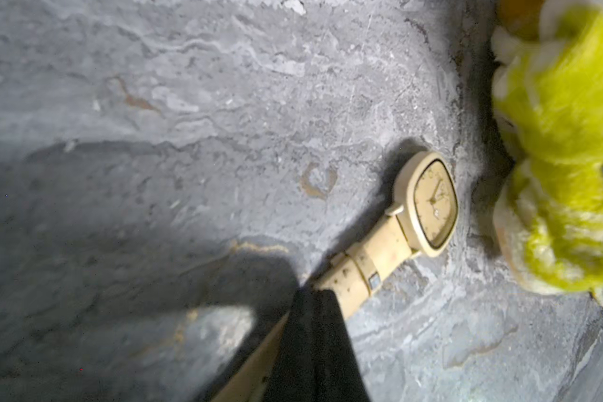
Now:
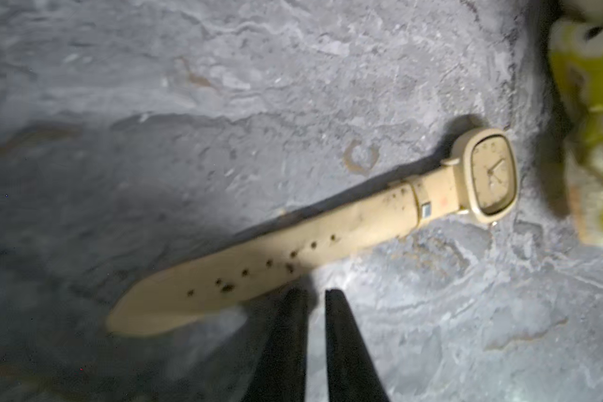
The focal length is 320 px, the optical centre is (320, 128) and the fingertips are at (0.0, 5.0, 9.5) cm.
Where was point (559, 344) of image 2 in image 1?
[512, 352]
